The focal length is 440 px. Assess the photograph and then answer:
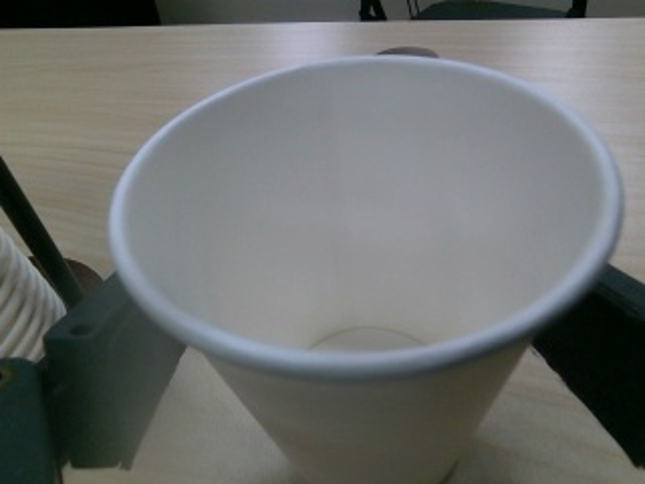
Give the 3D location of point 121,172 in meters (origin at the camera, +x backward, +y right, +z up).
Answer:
(-0.248, -0.114, 0.040)

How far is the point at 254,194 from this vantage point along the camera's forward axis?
0.09m

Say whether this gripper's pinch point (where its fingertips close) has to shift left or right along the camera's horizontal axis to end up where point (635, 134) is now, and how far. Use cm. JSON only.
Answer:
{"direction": "right", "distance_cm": 15.0}

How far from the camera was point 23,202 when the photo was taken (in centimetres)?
11.8

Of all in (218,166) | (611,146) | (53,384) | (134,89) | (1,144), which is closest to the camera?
(53,384)

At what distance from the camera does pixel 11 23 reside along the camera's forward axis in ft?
3.32

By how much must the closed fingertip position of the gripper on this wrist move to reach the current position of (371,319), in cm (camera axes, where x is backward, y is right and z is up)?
(-2.1, 0.7, -1.5)

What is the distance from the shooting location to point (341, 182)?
98 millimetres

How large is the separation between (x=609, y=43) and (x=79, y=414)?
369 mm

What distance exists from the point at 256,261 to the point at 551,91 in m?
0.24

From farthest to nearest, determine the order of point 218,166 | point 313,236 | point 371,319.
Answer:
point 371,319
point 313,236
point 218,166

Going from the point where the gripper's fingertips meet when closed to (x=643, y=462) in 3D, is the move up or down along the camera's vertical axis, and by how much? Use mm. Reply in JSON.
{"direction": "down", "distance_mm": 26}

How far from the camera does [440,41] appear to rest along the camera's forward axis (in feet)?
1.10

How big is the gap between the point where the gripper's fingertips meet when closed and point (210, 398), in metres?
0.07

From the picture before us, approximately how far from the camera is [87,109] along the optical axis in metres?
0.32

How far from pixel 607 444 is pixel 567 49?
0.918ft

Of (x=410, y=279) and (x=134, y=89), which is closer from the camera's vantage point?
(x=410, y=279)

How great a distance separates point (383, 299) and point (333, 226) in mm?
32

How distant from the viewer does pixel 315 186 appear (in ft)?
0.32

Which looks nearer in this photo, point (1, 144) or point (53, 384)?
point (53, 384)

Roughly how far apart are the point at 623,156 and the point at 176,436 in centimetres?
22.5

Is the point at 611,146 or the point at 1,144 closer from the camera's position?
the point at 611,146

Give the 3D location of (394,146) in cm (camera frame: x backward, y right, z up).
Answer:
(-10.1, 1.6, 2.2)

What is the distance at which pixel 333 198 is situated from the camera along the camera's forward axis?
0.10 meters

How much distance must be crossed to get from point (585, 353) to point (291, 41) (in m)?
0.36

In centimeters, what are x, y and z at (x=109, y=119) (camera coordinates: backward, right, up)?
(-29.9, -14.7, 8.4)

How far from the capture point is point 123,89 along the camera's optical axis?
335mm
